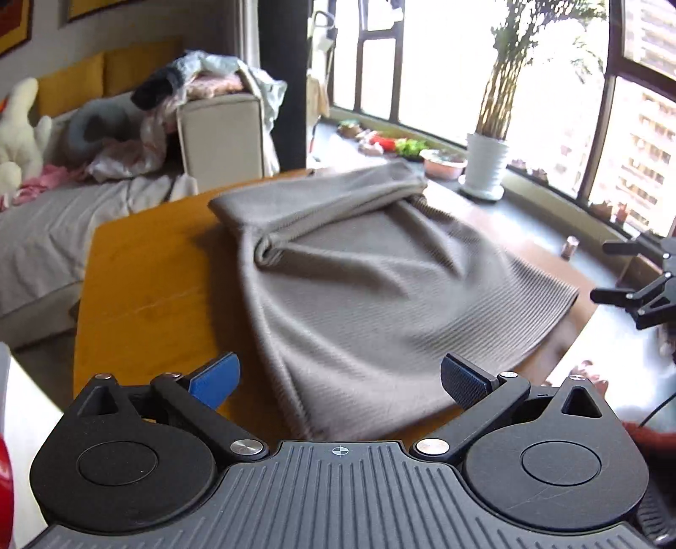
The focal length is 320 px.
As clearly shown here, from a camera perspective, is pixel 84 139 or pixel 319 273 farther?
pixel 84 139

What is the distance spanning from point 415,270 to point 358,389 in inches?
6.02

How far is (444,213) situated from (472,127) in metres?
2.335

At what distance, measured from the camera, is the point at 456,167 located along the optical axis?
6.812 ft

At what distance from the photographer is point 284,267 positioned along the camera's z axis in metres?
0.325

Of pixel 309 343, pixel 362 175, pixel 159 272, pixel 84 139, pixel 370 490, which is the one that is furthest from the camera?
pixel 84 139

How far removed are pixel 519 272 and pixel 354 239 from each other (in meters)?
0.199

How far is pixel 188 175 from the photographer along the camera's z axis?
78.7cm

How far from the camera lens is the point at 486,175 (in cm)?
177.9

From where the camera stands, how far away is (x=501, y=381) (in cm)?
9.4

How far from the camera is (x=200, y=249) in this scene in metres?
0.368

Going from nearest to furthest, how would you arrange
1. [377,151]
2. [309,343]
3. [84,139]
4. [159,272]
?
[309,343] → [159,272] → [84,139] → [377,151]

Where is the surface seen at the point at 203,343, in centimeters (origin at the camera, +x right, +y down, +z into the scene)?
(-11.6, 5.6, 25.3)

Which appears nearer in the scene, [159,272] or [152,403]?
[152,403]

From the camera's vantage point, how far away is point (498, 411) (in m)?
0.073

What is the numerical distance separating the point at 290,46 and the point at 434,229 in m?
1.261

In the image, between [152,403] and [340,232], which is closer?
[152,403]

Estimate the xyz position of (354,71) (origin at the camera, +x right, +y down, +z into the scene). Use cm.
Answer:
(19.7, -246.9, 316.6)

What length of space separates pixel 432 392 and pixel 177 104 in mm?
902

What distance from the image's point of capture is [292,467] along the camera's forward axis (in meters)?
0.054

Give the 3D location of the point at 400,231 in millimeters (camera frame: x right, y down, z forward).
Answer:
(80, -62, 397)

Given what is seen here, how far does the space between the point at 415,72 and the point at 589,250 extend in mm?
2190

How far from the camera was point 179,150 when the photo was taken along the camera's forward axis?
81.5 centimetres
